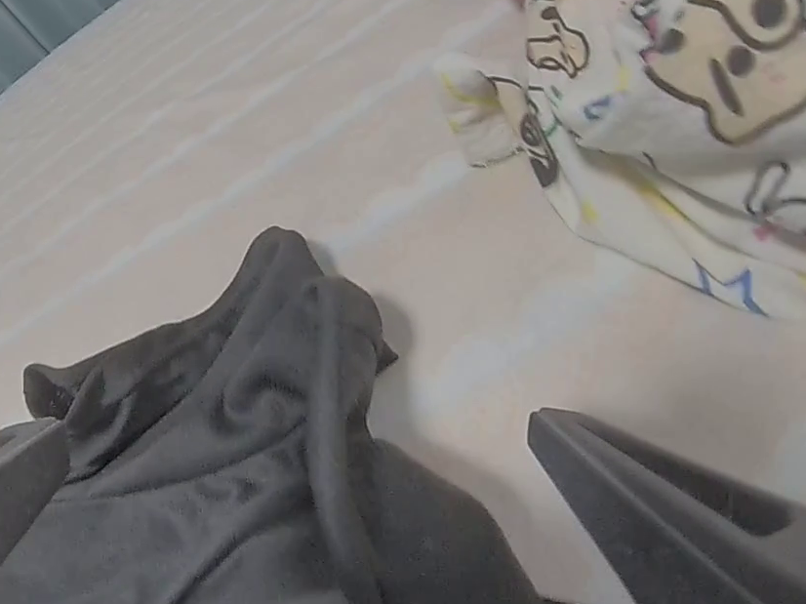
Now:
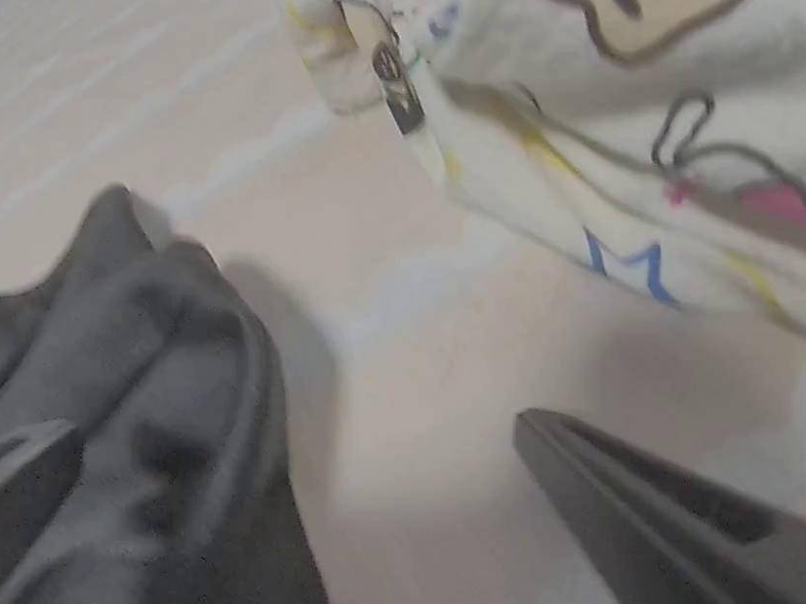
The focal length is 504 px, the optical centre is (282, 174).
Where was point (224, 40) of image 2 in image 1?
[352, 96]
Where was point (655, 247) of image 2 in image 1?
[747, 272]
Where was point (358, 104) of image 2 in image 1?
[493, 158]
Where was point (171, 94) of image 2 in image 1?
[307, 144]
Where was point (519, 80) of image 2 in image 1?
[647, 150]
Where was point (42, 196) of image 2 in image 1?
[189, 236]
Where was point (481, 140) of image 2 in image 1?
[609, 192]
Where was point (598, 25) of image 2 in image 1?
[713, 119]
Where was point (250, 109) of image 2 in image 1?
[391, 161]
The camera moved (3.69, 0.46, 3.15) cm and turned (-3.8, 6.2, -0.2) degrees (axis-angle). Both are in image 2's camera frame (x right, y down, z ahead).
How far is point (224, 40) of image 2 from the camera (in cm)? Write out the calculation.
Same point in image 1: (352, 96)
Lens distortion: small
Without the rotation = (352, 96) rotated by (3.8, -6.2, 0.2) degrees = (298, 62)
Parallax in x = 298 - 224 = 74 px
Pixels from centre = 298 - 282 = 16 px
Depth = (focal length * move right - pixels from centre * move ahead) / parallax = (504 * 3.69 - 16 * 3.15) / 74 = (1859.76 - 50.4) / 74 = 1809.36 / 74 = 24.5 cm
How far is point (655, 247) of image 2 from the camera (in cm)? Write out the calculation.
Same point in image 1: (747, 272)
Lens distortion: too large to triangulate
Depth by eye ≈ 8.8 cm
